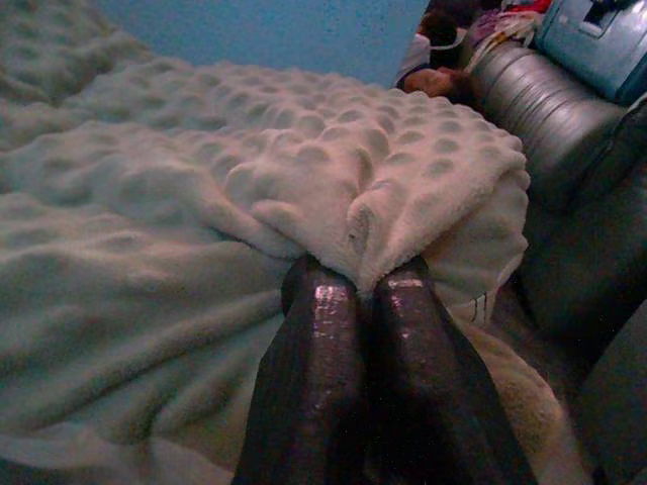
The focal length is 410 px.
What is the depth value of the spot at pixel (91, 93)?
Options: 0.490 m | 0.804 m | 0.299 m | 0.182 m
0.182 m
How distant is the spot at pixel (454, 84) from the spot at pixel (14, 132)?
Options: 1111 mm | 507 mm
1111 mm
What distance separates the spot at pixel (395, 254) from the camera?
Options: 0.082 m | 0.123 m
0.082 m
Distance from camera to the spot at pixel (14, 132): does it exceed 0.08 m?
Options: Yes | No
Yes
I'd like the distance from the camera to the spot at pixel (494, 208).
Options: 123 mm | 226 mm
123 mm
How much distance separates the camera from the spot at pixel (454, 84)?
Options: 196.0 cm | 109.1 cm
109.1 cm
